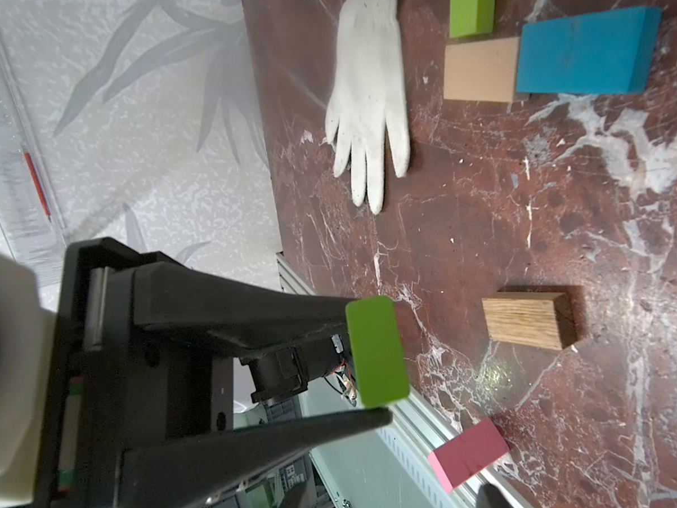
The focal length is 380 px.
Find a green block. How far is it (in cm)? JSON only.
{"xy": [378, 360], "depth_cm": 11.1}
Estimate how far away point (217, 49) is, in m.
0.65
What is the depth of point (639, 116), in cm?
17.0
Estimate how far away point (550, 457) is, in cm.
27.1
